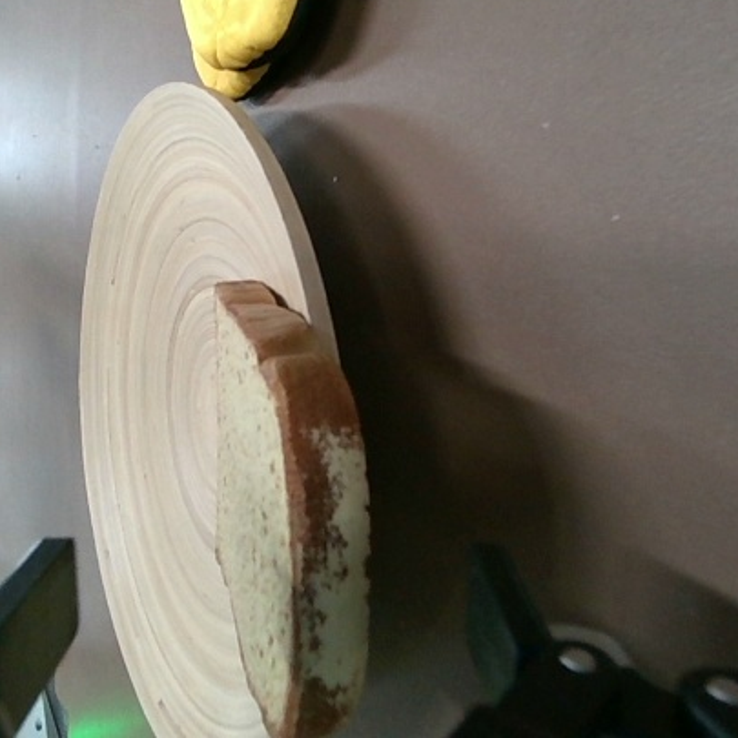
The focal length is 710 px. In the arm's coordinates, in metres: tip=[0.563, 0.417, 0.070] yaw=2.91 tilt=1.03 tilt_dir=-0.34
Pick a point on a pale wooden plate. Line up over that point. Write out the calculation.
Pale wooden plate: at (195, 210)
Spot straight below the gripper: (277, 560)
Gap right in the image ≈ -0.141 m
Gap up in the image ≈ 0.097 m
Image right, in the arm's axes = (cos(yaw), sin(yaw)) = (cos(2.91), sin(2.91)) = (-0.973, 0.230)
Image up, in the arm's axes = (-sin(yaw), cos(yaw)) = (-0.230, -0.973)
Move = gap right · image right + gap up · image up = -0.141 · (-0.973, 0.230) + 0.097 · (-0.230, -0.973) = (0.115, -0.127) m
Target = tip + move = (0.563, 0.417) + (0.115, -0.127) = (0.678, 0.290) m
Distance to move = √(0.115² + (-0.127)²) = 0.171 m
Lined up to begin with (within 0.02 m)? 0.171 ≥ 0.02, so no
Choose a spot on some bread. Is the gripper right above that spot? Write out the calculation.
Bread: at (292, 472)
Spot straight below the gripper: (277, 560)
Gap right in the image ≈ 0.009 m
Gap up in the image ≈ 0.023 m
Image right, in the arm's axes = (cos(yaw), sin(yaw)) = (cos(2.91), sin(2.91)) = (-0.973, 0.230)
Image up, in the arm's axes = (-sin(yaw), cos(yaw)) = (-0.230, -0.973)
Move = gap right · image right + gap up · image up = 0.009 · (-0.973, 0.230) + 0.023 · (-0.230, -0.973) = (-0.014, -0.020) m
Target = tip + move = (0.563, 0.417) + (-0.014, -0.020) = (0.549, 0.397) m
Distance to move = √((-0.014)² + (-0.020)²) = 0.024 m
Lined up (within 0.02 m)? 0.024 ≥ 0.02, so no
